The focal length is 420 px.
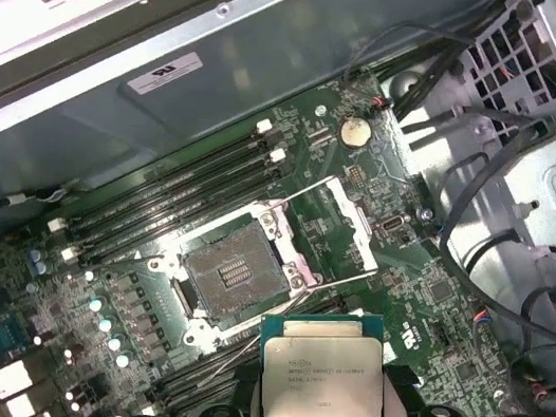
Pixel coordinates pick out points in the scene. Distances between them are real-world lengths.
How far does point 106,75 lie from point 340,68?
0.578 ft

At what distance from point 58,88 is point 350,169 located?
7.48 inches

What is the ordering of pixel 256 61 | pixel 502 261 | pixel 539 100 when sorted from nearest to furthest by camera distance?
pixel 256 61, pixel 539 100, pixel 502 261

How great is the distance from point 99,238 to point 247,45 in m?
0.174

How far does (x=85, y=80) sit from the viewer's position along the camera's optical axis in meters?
0.141

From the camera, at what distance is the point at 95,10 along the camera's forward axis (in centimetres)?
31.6

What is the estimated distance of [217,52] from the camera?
0.583 feet

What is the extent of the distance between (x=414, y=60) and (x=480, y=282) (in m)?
0.168

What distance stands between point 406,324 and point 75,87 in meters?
0.242

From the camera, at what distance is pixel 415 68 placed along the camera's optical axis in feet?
0.987

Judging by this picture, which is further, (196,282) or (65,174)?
(196,282)

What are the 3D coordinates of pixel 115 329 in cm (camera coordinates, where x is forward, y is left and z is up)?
(28.8, 11.1, -8.3)

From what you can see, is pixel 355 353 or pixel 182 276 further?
pixel 182 276

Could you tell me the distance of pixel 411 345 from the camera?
0.282 m

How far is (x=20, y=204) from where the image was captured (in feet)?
0.833

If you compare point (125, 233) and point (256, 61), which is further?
point (125, 233)

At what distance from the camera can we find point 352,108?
0.942 ft

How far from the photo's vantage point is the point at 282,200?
280 millimetres

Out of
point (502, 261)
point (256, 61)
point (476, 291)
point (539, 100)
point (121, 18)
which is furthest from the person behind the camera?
point (502, 261)

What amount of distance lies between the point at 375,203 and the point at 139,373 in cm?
20.0

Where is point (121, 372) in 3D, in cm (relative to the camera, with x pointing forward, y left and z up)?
(28.8, 10.8, -11.3)

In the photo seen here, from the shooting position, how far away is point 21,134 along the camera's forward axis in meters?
0.171

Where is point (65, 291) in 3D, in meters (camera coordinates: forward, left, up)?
(0.290, 0.146, -0.057)
